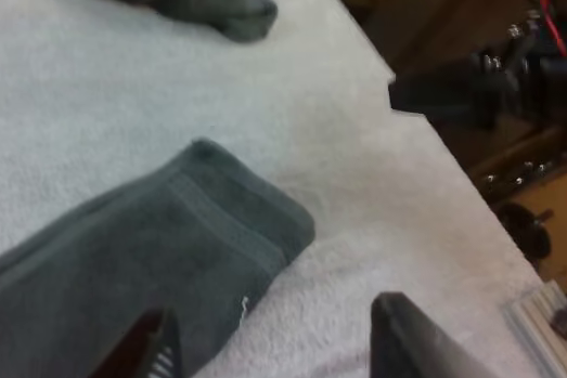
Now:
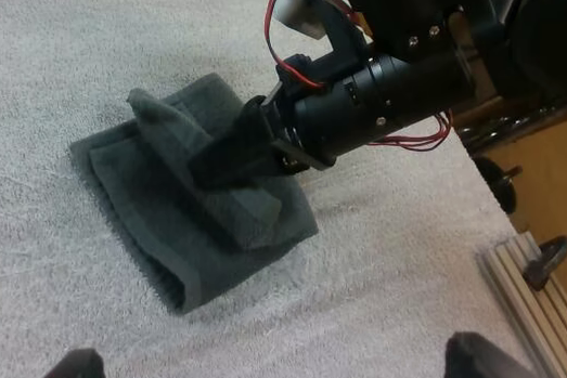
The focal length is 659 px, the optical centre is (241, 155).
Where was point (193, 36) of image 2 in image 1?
[209, 111]
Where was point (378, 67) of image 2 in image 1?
moved
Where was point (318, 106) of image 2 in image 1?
moved
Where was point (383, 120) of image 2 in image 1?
moved
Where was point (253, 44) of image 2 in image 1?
[266, 113]
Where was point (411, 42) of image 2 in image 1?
moved
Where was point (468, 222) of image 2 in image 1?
[492, 274]
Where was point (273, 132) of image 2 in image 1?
moved
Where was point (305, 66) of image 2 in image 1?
moved
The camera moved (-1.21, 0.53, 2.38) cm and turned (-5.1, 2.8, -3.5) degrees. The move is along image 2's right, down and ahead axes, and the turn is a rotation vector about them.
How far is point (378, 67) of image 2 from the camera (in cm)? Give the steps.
In image 1: it moved, so can't triangulate
Depth by eye ≈ 31.4 cm
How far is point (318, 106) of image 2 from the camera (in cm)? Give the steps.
In image 1: it moved, so can't triangulate
Depth by eye ≈ 33.1 cm
